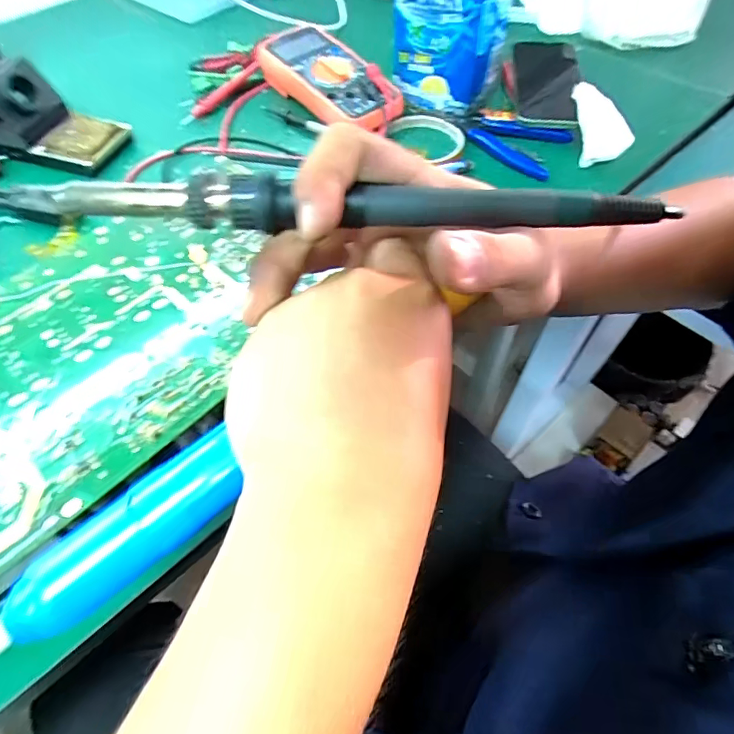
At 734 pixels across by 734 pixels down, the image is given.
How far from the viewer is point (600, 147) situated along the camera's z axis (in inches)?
19.75

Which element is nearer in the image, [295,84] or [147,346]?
[147,346]

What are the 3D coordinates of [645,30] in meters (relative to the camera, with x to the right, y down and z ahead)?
(0.432, -0.523, 0.749)

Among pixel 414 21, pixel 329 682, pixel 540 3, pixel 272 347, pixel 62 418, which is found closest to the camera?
pixel 329 682

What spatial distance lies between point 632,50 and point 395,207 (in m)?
0.616

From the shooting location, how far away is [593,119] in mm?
470

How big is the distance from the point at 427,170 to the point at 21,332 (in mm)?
282

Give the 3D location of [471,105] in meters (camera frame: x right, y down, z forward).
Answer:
(0.105, -0.265, 0.489)

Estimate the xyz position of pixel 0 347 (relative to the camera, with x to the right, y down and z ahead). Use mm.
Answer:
(-233, -12, 307)

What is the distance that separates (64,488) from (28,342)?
0.112m

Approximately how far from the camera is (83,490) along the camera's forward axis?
250 millimetres

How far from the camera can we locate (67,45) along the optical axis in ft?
2.504

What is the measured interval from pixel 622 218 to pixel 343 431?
0.451 feet

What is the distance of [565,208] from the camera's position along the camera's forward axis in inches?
7.22

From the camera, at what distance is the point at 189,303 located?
311mm

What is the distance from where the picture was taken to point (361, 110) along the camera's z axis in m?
0.478

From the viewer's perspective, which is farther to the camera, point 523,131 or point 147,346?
point 523,131

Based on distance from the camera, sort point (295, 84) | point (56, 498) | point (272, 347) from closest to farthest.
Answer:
1. point (272, 347)
2. point (56, 498)
3. point (295, 84)

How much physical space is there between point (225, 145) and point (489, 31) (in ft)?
0.895

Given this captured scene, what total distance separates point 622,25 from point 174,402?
32.87 inches

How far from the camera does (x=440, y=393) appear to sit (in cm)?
16.3

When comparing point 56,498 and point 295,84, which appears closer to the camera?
point 56,498

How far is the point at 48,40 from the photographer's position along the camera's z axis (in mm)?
764
